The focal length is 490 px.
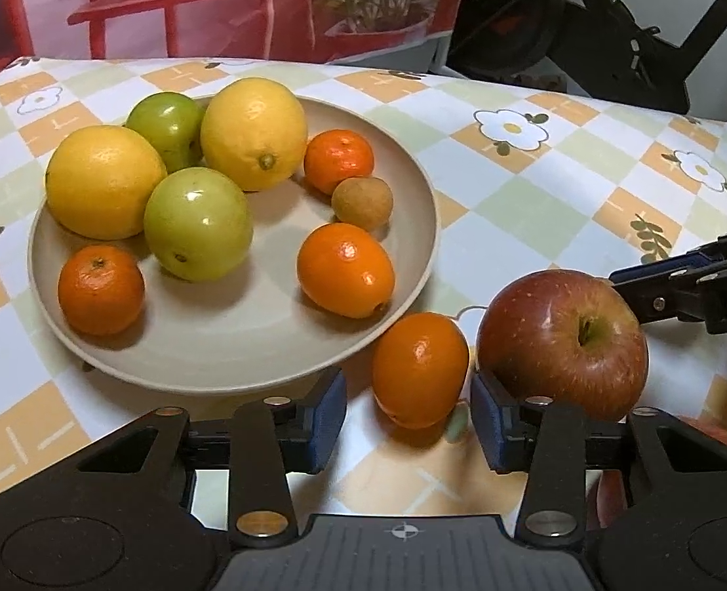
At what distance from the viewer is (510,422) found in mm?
108

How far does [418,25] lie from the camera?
1070 millimetres

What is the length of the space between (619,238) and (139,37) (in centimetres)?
72.1

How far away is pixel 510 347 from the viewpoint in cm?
15.6

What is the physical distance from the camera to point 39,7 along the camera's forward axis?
465mm

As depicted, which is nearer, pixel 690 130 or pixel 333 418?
pixel 333 418

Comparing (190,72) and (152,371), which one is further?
(190,72)

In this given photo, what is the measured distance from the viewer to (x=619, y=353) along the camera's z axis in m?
0.152

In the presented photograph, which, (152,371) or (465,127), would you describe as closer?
(152,371)

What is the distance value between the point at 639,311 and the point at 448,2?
1.187 meters

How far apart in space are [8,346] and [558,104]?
0.431 m

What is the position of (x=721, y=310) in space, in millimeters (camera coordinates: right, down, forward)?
(113, 7, 126)

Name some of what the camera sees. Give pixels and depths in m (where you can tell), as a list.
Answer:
- exercise bike (631,56)
- loose mandarin (421,368): 0.157 m
- beige plate (408,187): 0.247 m
- red apple (559,338): 0.153 m

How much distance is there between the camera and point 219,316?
8.14 inches

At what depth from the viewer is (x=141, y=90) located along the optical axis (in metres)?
0.327

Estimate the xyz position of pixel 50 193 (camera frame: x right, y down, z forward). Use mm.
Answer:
(-146, -44, 191)

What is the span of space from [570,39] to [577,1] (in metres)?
0.108

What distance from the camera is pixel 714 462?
0.222ft
